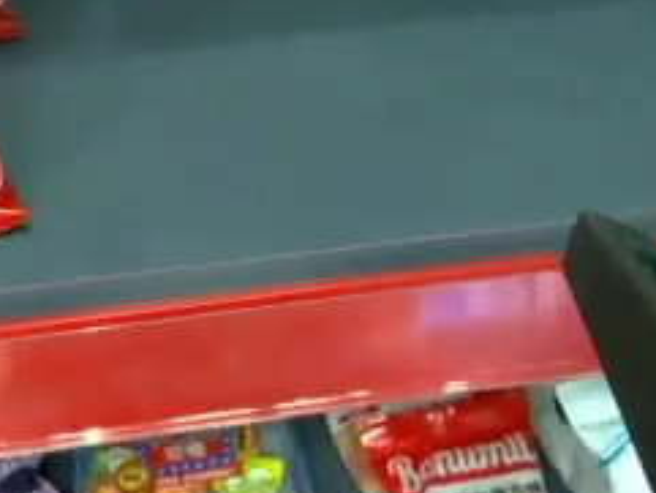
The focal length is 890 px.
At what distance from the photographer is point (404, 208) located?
0.874 feet

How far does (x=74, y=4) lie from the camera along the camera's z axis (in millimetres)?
351

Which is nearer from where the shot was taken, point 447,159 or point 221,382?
point 221,382

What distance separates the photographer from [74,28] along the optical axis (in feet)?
1.111

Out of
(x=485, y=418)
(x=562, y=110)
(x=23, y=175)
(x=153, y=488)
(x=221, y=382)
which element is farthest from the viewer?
(x=485, y=418)

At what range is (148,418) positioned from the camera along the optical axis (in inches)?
9.46

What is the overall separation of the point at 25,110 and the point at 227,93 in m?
0.069

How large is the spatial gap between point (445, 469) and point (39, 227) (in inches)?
16.50

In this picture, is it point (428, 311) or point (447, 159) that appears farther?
point (447, 159)

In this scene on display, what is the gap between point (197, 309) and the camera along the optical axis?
0.237m

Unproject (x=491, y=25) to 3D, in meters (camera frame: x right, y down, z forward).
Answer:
(0.058, -0.080, 0.350)

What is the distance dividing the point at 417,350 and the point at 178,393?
67 mm

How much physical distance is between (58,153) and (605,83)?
18.3 centimetres

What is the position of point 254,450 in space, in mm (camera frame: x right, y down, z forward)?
(-50, 138, 601)

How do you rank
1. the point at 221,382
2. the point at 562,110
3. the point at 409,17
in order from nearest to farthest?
the point at 221,382, the point at 562,110, the point at 409,17

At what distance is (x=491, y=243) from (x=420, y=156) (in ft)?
0.137

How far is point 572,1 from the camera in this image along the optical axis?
14.39 inches

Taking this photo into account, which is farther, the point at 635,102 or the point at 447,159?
the point at 635,102

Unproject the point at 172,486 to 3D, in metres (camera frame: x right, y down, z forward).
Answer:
(-0.101, 0.156, 0.572)

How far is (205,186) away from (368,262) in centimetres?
5.6

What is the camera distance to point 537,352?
265 millimetres

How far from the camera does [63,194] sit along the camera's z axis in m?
0.264

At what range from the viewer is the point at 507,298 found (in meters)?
0.258
